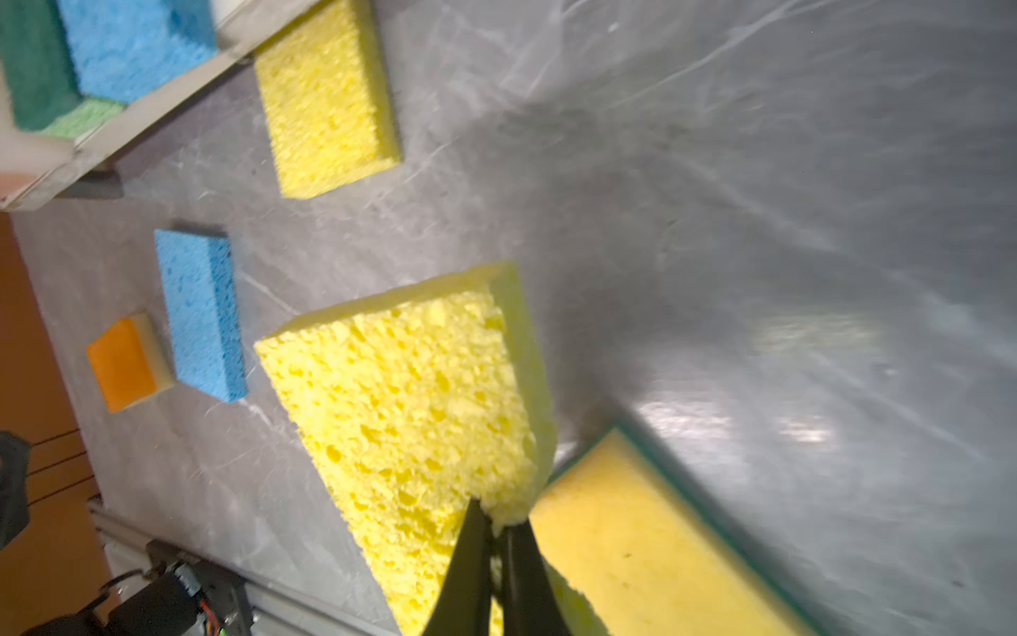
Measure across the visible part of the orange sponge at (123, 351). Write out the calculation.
Real span ≈ 7.2 cm
Opposite edges: (112, 325), (145, 399)
Apparent span = √((145 - 112)² + (399 - 325)²) = 81 px
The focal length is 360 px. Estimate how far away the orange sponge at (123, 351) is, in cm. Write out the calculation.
Depth = focal length × real span / apparent span = 360 × 7.2 / 81 = 32.0 cm
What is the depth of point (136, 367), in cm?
33.2
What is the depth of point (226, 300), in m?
0.27
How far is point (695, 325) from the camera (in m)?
0.14
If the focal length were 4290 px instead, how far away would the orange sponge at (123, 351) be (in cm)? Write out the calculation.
Depth = focal length × real span / apparent span = 4290 × 7.2 / 81 = 381.3 cm
